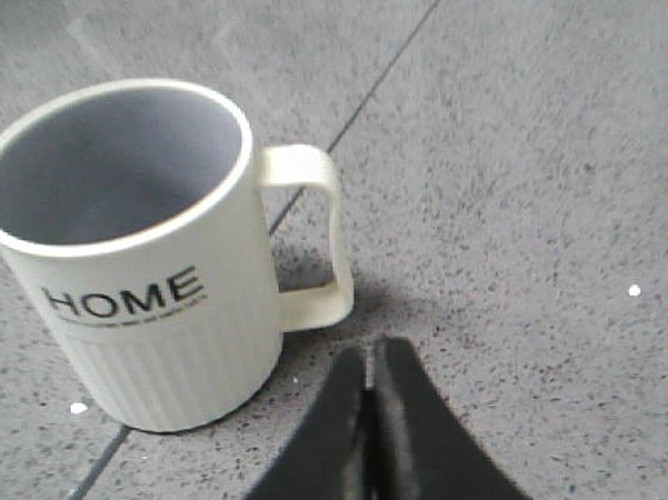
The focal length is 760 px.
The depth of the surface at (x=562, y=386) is 271mm.
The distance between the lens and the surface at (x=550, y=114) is 381mm.
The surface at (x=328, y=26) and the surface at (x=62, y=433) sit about 288mm from each other.
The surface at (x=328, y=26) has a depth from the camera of 462mm.
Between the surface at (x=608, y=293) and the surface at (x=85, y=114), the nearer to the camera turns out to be the surface at (x=85, y=114).
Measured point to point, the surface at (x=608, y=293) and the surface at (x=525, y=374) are 53mm apart.
